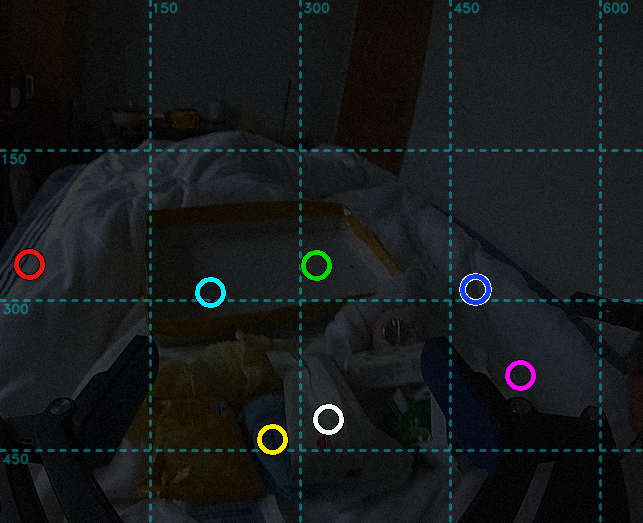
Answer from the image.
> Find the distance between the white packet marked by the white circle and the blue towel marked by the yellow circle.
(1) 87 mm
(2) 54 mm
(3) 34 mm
3
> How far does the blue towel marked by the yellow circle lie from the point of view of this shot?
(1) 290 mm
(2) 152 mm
2
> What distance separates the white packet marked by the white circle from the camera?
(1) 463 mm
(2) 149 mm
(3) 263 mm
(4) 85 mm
2
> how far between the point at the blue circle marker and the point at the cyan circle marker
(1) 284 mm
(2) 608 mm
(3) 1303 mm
2
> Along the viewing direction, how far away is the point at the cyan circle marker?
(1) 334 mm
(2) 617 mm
1
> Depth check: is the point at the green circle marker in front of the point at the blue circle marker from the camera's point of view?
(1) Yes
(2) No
1
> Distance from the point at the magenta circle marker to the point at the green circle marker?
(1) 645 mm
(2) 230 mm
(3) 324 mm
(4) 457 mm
4
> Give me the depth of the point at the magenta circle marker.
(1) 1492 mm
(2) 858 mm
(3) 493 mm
3
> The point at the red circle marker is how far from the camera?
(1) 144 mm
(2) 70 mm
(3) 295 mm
3
